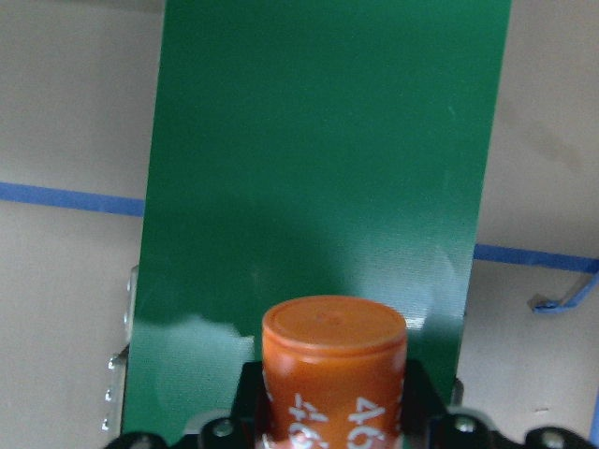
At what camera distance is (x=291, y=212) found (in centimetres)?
19.0

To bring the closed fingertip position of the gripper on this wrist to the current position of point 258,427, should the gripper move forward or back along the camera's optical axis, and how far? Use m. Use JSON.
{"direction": "back", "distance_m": 0.026}

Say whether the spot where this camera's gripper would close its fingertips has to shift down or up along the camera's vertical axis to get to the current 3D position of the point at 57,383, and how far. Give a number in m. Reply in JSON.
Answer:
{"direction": "down", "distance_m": 0.037}

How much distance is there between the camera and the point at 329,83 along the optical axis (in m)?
0.186

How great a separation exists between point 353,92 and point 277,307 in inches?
3.88

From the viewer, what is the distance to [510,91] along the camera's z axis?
27.2cm

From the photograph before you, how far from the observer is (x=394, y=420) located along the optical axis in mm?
136

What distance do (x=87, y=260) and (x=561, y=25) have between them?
1.064ft

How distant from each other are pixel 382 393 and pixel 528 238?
200mm

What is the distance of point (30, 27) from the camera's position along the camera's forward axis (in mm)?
238

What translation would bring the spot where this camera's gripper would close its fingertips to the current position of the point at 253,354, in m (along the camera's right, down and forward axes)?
(-0.034, 0.000, 0.033)

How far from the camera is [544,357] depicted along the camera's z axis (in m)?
0.291

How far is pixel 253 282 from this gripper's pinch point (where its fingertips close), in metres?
0.056

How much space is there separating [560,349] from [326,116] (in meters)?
0.235

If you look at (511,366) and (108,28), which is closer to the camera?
(108,28)

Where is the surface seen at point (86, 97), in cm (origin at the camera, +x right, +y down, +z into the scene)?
(-12.3, -7.2, 24.4)

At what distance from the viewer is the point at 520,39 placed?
10.62 inches

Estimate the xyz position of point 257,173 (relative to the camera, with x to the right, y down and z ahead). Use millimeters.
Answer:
(-20, -22, 186)

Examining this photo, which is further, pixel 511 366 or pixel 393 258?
pixel 511 366

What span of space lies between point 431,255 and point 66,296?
206 mm

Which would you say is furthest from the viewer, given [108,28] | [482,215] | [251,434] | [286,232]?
[482,215]

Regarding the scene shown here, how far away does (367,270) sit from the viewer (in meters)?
0.196

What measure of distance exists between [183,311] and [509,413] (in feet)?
0.774

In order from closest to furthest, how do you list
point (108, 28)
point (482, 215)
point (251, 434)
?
1. point (251, 434)
2. point (108, 28)
3. point (482, 215)

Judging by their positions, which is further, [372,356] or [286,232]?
[286,232]

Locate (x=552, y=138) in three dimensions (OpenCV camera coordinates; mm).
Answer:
(160, -55, 278)

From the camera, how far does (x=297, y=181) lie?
0.619 ft
